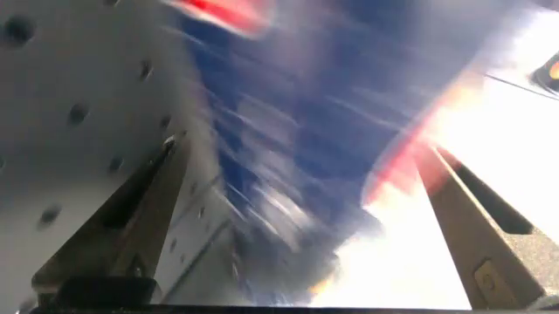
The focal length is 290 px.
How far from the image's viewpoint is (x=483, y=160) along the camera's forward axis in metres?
0.293

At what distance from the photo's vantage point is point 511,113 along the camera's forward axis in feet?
1.134

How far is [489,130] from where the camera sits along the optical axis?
12.73 inches

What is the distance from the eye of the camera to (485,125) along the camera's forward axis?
1.076ft

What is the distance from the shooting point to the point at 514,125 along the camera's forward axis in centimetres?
33.3
